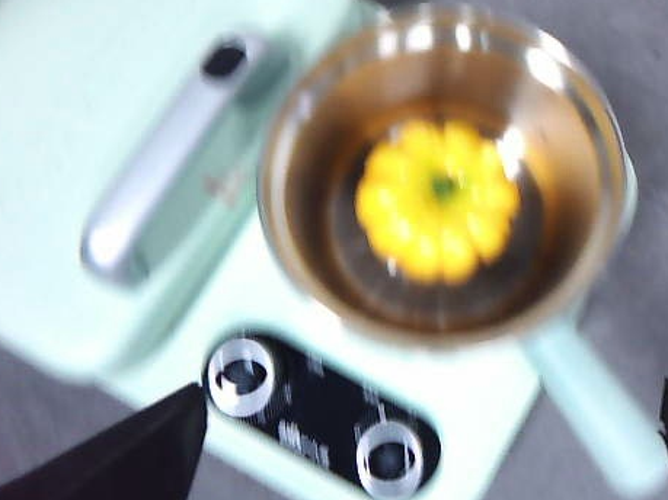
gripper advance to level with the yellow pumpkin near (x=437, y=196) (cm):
19.0
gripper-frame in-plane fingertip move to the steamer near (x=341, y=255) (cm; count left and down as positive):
[+4.4, +4.5]
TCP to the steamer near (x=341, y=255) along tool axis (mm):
185
